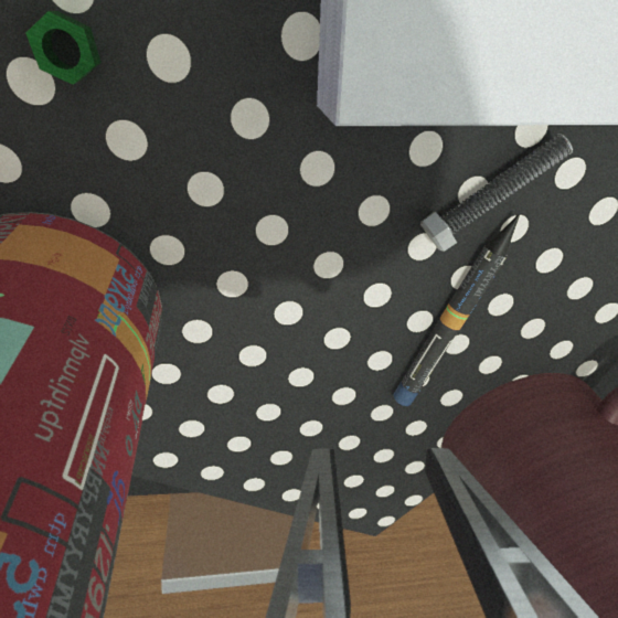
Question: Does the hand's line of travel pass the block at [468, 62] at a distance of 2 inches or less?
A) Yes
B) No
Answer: B

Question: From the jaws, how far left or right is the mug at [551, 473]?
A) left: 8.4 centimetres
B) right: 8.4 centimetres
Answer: B

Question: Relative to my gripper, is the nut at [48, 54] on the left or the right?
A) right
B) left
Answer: B

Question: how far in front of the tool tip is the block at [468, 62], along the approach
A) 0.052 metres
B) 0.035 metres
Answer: B

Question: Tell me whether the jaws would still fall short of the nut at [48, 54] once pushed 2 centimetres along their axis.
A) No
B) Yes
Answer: B

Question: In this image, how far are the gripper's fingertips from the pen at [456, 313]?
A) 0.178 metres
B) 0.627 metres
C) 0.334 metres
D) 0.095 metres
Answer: D

